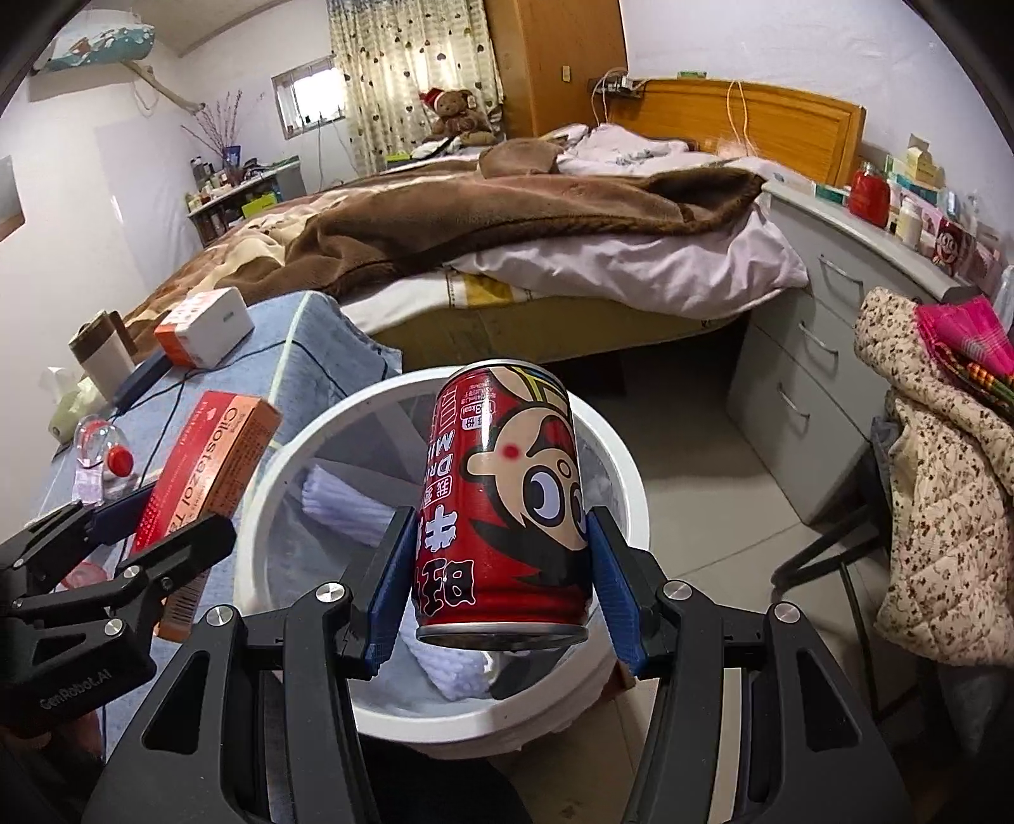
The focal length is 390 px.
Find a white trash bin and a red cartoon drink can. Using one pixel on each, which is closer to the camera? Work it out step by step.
White trash bin: pixel (371, 438), depth ~ 29.3 cm
Red cartoon drink can: pixel (501, 553), depth ~ 8.7 cm
Depths: 8.7 < 29.3
Closer to the camera: red cartoon drink can
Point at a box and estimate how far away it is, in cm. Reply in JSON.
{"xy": [202, 330], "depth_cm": 35.4}
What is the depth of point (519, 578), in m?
0.09
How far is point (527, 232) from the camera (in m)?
0.59
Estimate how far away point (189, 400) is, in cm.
33.6
